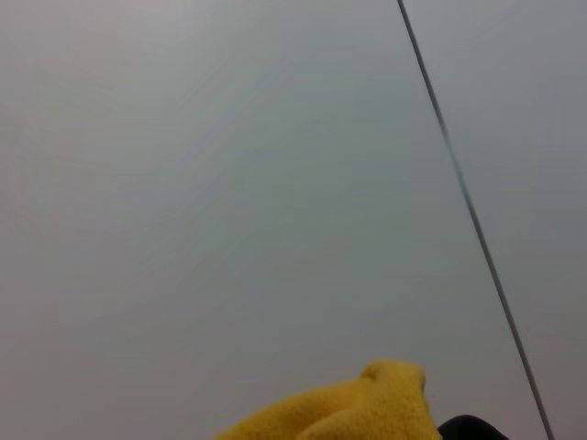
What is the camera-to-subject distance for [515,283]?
18.66 inches

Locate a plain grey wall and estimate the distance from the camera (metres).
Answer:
(230, 183), 0.488 metres

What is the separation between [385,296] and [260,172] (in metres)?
0.152

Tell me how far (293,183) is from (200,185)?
0.265 ft

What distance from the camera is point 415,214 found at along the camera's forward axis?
48.7 cm

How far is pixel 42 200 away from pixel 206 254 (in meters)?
0.147

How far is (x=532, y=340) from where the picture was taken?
1.526ft

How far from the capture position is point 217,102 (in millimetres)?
510

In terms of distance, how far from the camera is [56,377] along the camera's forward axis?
17.51 inches

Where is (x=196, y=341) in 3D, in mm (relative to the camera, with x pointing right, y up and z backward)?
(-74, -97, -455)

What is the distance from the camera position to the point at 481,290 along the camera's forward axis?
0.477 metres

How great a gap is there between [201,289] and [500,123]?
0.977ft

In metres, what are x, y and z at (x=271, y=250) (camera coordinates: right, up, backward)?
(-0.013, -0.024, -0.475)

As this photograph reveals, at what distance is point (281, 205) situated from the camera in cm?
48.5

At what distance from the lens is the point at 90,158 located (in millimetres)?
489
